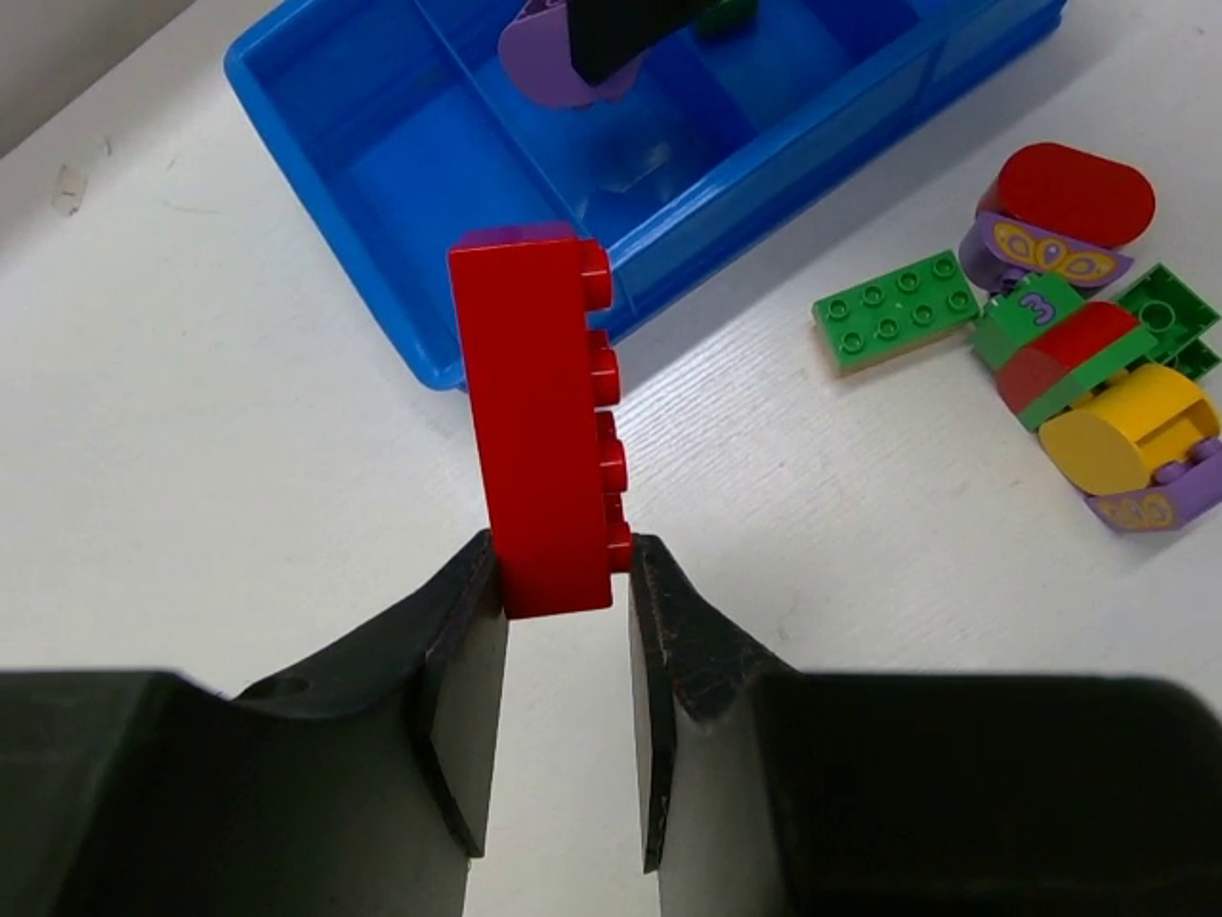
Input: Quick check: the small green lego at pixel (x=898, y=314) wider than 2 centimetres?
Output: Yes
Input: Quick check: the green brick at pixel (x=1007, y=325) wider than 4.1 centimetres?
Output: No
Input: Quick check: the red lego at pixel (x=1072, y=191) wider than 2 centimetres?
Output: Yes
